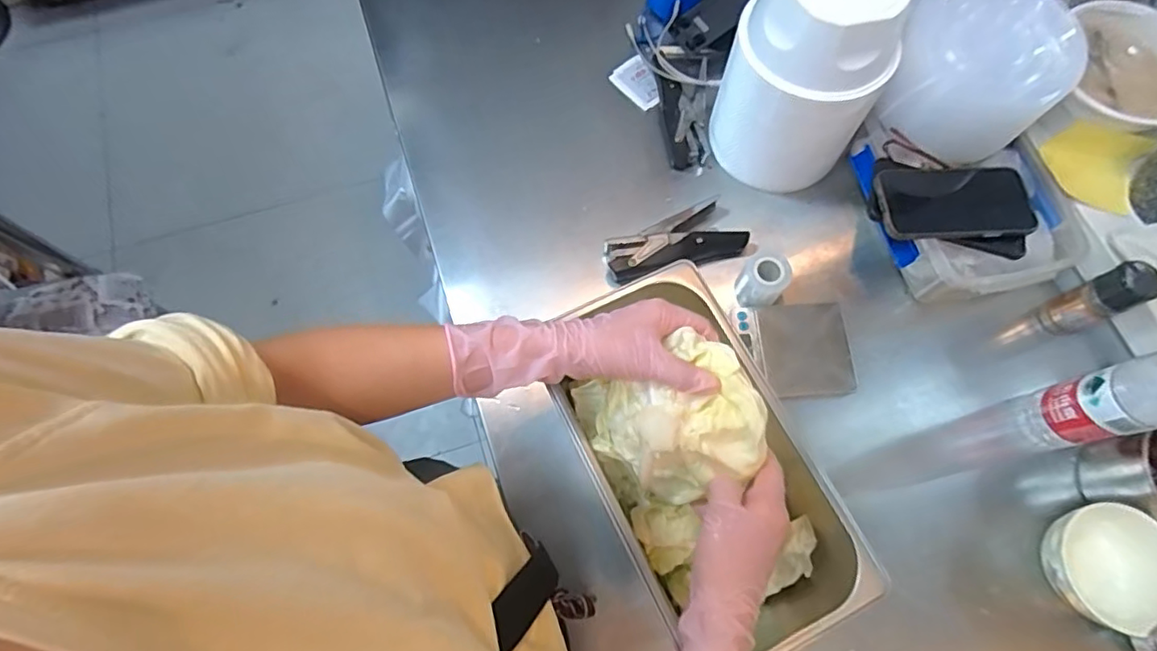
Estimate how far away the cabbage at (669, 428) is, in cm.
47.2
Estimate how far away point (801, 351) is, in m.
0.644
